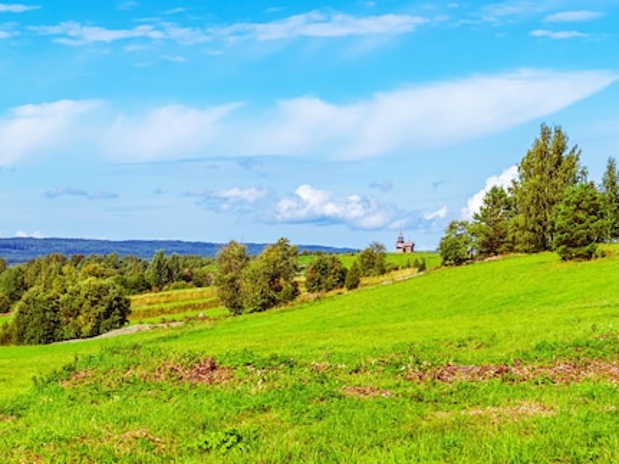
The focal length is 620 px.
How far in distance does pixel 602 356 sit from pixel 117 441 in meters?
14.0

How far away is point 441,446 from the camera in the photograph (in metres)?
9.82

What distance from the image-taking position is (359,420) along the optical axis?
37.9 ft

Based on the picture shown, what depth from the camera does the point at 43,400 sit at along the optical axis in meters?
14.7

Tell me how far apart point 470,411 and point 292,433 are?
151 inches

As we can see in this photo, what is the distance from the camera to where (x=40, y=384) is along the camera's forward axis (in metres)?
17.0

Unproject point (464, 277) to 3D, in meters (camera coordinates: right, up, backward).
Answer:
(17.95, -5.34, -70.89)

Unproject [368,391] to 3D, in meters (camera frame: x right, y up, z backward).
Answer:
(1.39, -3.76, -14.52)

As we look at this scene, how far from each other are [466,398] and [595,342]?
8.70 metres

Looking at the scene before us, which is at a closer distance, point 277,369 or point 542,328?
point 277,369

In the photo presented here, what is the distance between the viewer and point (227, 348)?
90.7ft

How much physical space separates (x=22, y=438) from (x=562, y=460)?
29.5 feet

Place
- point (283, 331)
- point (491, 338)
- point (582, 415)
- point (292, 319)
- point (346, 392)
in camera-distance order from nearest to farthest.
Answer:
point (582, 415), point (346, 392), point (491, 338), point (283, 331), point (292, 319)

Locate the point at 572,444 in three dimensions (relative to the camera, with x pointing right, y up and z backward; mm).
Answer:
(4135, -3346, -9598)

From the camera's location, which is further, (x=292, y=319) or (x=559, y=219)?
(x=559, y=219)

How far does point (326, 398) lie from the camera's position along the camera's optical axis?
1356 centimetres

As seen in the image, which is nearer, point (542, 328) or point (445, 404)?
point (445, 404)

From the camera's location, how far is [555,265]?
225 feet

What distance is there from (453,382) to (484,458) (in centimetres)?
623

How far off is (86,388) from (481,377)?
10.1m

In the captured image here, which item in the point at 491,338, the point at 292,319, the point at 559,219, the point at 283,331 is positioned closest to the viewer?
the point at 491,338

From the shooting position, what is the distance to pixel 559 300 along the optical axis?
160ft

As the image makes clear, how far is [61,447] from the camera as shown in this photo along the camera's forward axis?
10476mm
